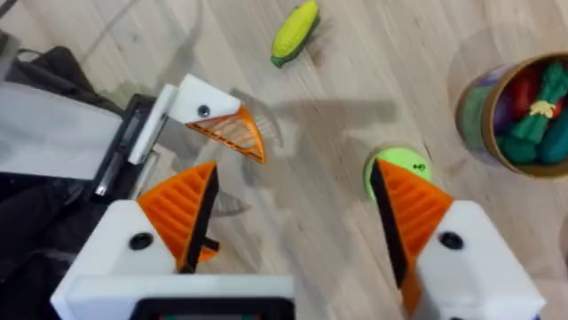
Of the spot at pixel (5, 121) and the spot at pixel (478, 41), the spot at pixel (478, 41) is lower.
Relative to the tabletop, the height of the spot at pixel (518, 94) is 6.3cm.
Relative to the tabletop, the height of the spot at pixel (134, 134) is 19.7cm.
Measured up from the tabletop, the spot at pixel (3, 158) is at 26.4cm.
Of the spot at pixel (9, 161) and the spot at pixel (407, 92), the spot at pixel (9, 161) is higher.
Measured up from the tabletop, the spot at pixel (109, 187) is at 19.8cm.
